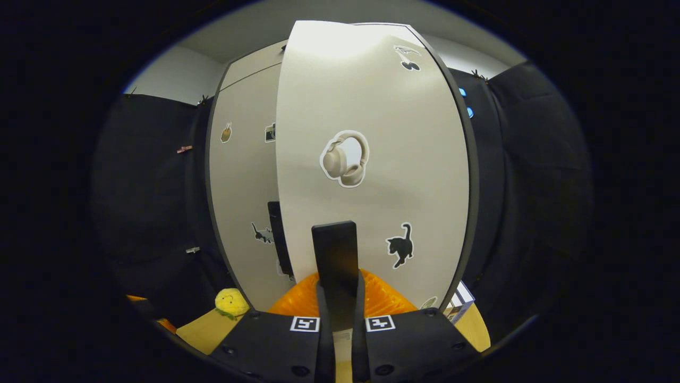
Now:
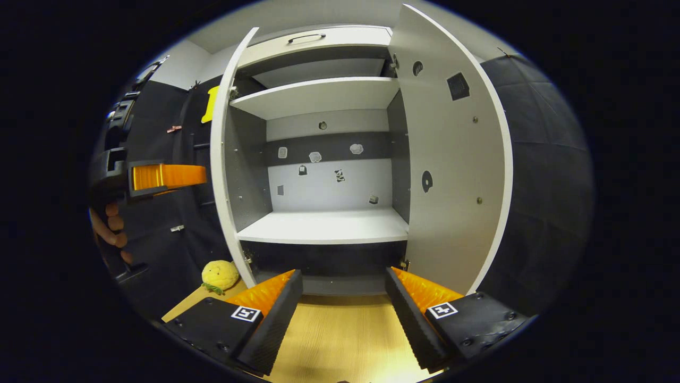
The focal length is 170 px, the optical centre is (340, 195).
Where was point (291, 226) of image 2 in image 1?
hidden
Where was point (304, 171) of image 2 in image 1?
hidden
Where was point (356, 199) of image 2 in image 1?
hidden
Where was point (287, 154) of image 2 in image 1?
hidden
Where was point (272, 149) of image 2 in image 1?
hidden
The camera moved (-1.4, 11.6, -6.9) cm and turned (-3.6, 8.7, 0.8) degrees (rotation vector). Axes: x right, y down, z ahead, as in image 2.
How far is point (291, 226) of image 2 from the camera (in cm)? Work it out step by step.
In image 1: hidden, so can't triangulate
Estimated depth ≈ 47.5 cm
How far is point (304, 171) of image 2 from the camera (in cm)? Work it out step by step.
In image 1: hidden, so can't triangulate
Estimated depth ≈ 62.9 cm
